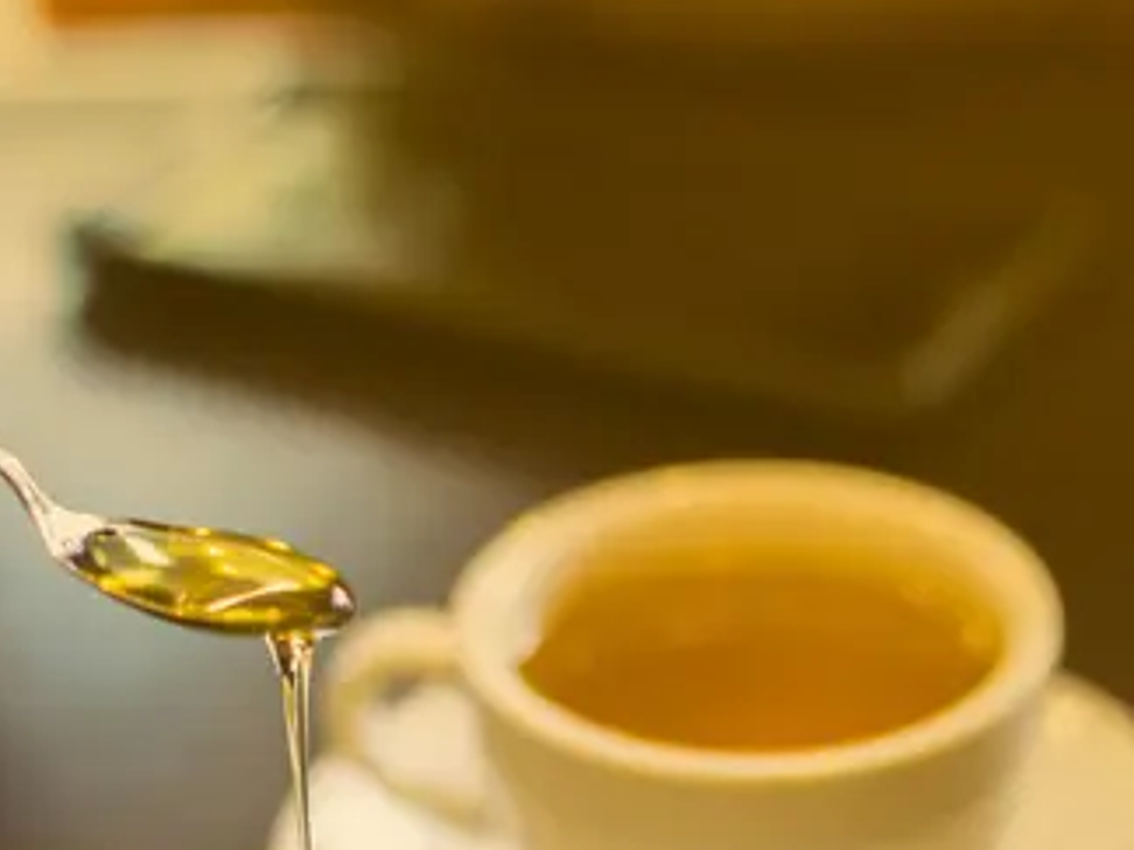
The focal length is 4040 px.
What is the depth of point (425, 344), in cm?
85.3
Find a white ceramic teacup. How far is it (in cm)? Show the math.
Pixel: (722, 820)
Edges: (330, 708), (1016, 778)
Span in the image = sqrt((1016 - 330)^2 + (778 - 708)^2) = 690 px
Real span ≈ 10.2 cm
Depth = focal length * real span / span in the image = 4040 * 10.2 / 690 = 59.7 cm
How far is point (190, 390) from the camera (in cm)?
84.7
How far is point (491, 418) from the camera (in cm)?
82.7
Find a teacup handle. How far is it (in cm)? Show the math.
Pixel: (379, 718)
Edges: (369, 624), (463, 823)
Span in the image = sqrt((463 - 369)^2 + (823 - 624)^2) = 220 px
Real span ≈ 3.6 cm
Depth = focal length * real span / span in the image = 4040 * 3.6 / 220 = 66.1 cm
